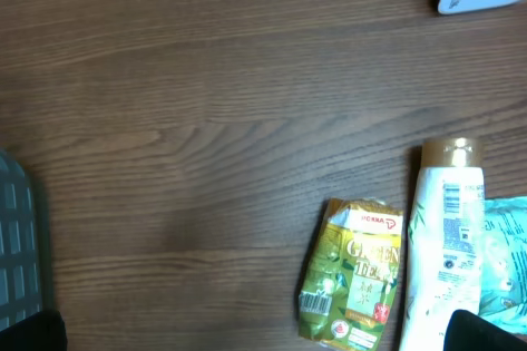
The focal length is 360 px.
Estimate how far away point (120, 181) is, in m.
0.37
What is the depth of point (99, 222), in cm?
36.5
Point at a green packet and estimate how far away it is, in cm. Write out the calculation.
Position in the image: (348, 294)
Edge pixels: (331, 347), (375, 201)
Apparent span = √((375 - 331)² + (347 - 201)²) = 152 px
True span ≈ 12.8 cm
Depth = focal length × true span / apparent span = 360 × 12.8 / 152 = 30.3 cm
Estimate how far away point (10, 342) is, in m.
0.07
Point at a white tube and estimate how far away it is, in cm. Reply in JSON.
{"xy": [449, 202], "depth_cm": 30.3}
